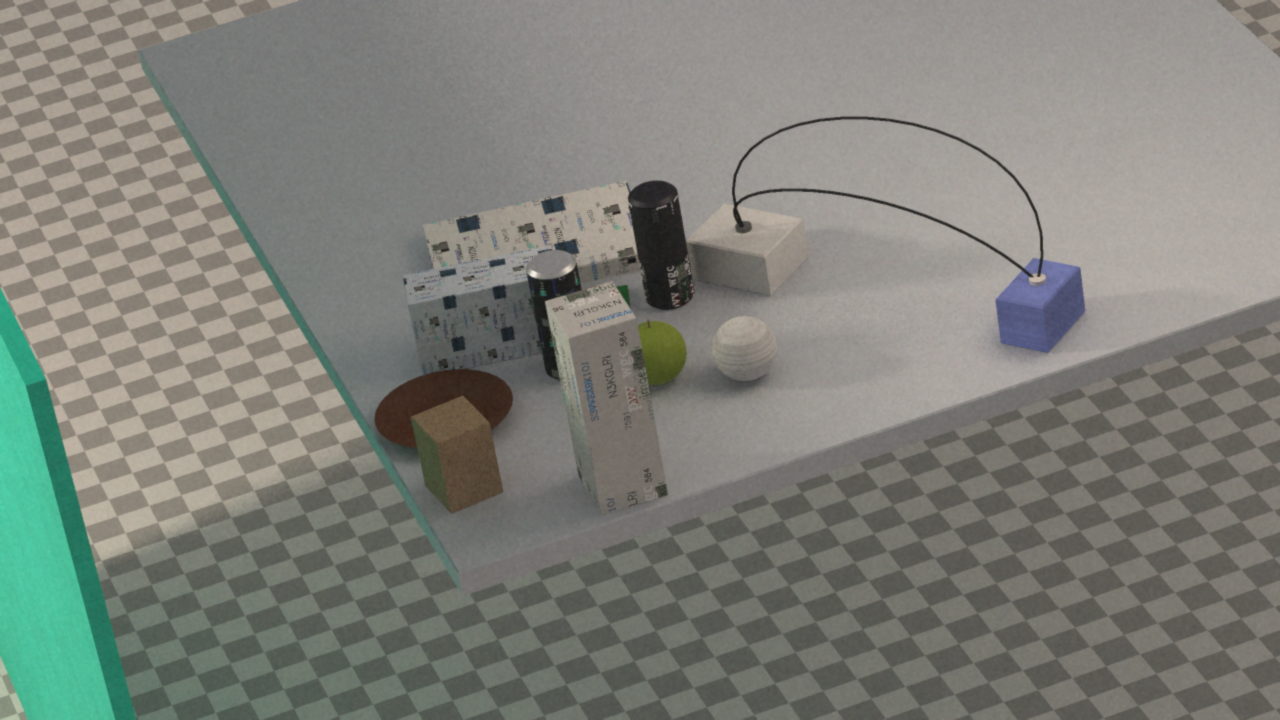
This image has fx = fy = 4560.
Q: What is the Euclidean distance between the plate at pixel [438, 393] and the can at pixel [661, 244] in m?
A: Roughly 0.28 meters
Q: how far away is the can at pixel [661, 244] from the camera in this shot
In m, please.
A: Roughly 4.80 meters
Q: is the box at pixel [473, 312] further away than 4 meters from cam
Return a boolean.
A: True
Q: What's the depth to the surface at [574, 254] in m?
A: Roughly 4.93 meters
